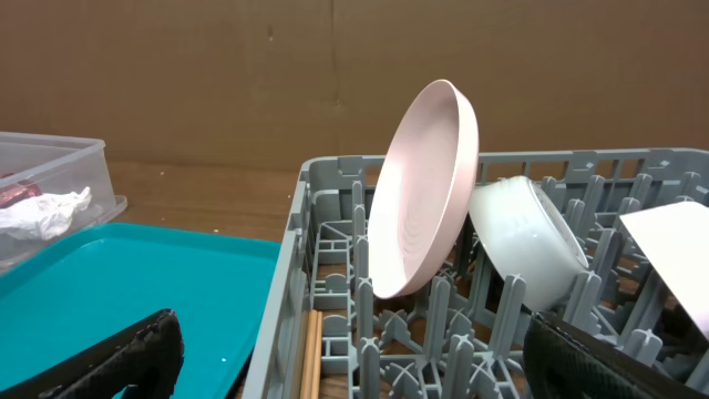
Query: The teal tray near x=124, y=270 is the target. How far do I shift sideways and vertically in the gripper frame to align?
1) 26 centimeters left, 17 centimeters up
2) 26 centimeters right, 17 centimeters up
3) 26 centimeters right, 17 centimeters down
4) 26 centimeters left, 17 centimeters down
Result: 4) 26 centimeters left, 17 centimeters down
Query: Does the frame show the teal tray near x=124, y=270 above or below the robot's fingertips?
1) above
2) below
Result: 1) above
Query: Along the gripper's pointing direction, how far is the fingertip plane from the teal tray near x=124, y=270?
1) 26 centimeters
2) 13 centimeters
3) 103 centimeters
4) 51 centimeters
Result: 1) 26 centimeters
